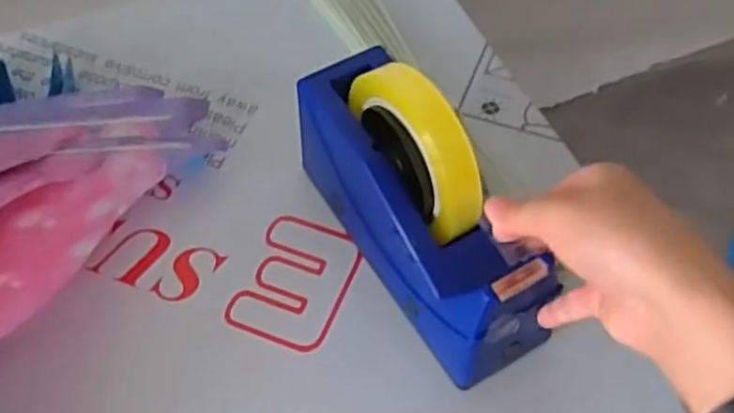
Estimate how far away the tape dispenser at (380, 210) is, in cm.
44.9
